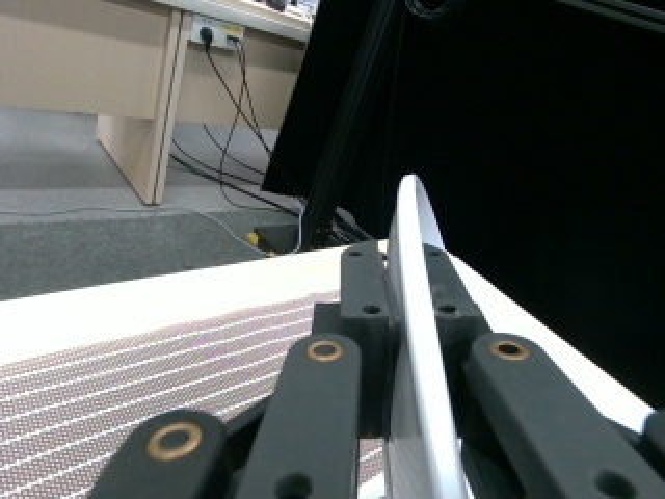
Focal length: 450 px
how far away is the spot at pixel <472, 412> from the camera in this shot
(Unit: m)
Roughly 0.071 m.

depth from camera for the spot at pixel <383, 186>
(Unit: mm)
Roughly 1487 mm.

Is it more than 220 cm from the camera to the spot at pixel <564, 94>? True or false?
False.

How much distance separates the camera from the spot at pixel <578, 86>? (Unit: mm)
Roughly 1028 mm.

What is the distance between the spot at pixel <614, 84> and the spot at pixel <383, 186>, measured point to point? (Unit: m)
Roughly 0.710 m.

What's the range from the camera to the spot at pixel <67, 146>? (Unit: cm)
Roughly 187.3 cm.

